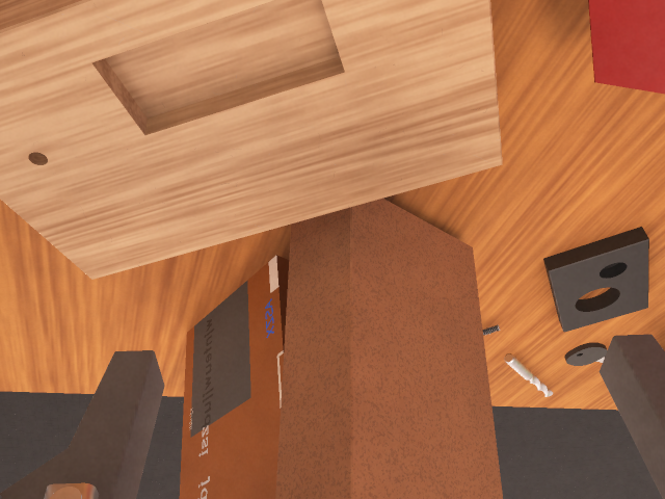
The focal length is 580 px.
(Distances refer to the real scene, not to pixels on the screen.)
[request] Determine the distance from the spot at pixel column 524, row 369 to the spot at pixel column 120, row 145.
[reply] roughly 31 cm
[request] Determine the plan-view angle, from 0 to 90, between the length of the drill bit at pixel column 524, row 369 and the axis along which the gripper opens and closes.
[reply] roughly 56°
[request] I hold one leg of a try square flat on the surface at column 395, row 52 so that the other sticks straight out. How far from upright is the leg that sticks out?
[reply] roughly 0°
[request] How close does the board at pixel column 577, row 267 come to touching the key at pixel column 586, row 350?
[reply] roughly 4 cm
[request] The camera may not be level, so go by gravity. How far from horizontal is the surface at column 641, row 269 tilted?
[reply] roughly 0°
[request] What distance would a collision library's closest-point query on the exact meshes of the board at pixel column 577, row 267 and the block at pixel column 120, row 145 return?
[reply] roughly 11 cm
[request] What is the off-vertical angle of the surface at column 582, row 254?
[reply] roughly 1°
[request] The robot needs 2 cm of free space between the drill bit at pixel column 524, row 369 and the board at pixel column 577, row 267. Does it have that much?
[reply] yes
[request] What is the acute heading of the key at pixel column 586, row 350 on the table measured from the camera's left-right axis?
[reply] roughly 34°
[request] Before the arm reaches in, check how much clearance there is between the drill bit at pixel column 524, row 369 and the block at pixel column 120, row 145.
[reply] roughly 21 cm
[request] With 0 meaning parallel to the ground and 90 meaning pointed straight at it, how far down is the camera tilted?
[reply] roughly 38°
